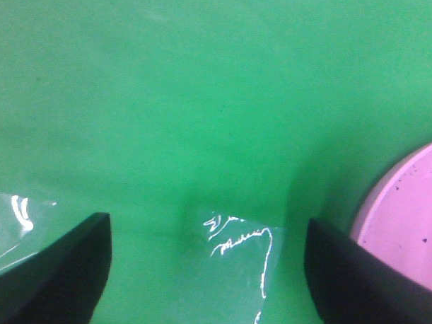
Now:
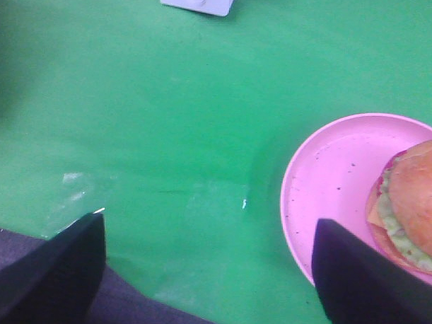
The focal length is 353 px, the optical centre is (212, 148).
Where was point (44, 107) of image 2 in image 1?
out of view
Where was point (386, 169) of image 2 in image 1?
out of view
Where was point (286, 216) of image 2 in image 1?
hidden
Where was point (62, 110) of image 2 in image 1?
out of view
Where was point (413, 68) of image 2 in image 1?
out of view
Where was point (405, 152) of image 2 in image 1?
out of view
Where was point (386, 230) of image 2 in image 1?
out of view
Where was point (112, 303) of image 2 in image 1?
out of view
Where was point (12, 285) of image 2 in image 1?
on the gripper
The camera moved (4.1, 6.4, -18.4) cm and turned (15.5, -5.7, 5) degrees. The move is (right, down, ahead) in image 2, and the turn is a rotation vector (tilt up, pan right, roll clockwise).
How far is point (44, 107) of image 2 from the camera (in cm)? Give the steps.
Match in image 1: out of view, so can't triangulate
Depth by eye ≈ 42.7 cm
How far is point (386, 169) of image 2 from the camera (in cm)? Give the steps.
Match in image 1: out of view, so can't triangulate
Depth by eye ≈ 32.6 cm
